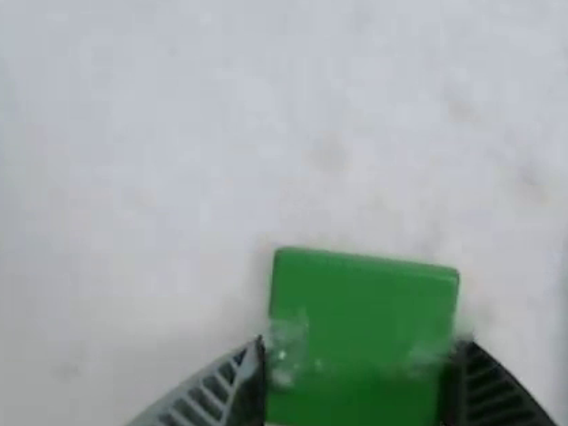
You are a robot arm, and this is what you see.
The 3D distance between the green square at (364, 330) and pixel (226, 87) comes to 57 millimetres.
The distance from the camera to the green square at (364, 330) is 112 millimetres.
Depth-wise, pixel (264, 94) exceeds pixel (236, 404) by 28 millimetres.
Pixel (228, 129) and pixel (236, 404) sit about 57 millimetres from each other.
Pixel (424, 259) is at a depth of 121 millimetres.
